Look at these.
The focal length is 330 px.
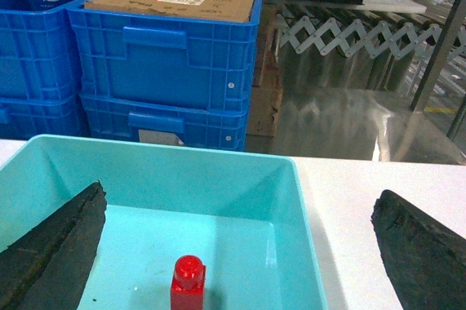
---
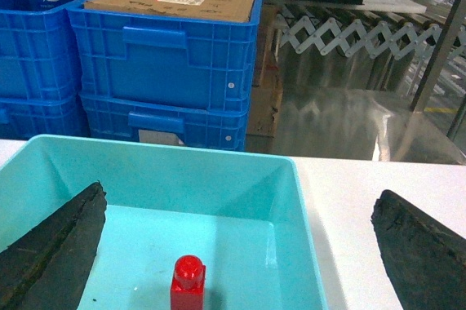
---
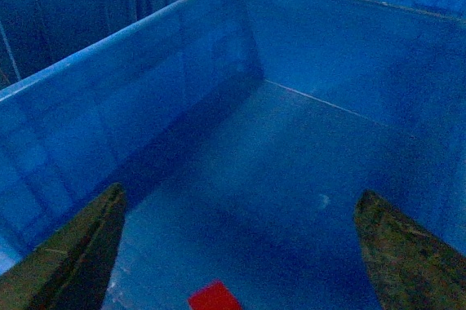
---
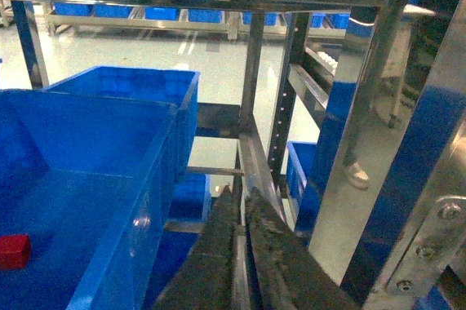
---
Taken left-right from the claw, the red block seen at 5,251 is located 27.8 centimeters to the left.
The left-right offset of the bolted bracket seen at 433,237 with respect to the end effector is 17.4 centimeters to the right.
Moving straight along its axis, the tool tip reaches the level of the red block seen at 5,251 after 20.1 centimeters.
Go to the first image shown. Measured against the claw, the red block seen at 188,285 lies left.
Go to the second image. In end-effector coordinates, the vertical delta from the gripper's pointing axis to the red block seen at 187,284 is 20.6 centimeters down.
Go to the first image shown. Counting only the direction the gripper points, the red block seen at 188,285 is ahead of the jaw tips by 10.6 centimeters.
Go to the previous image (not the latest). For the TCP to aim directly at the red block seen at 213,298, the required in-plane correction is 0.7 centimeters to the left and 21.4 centimeters down.
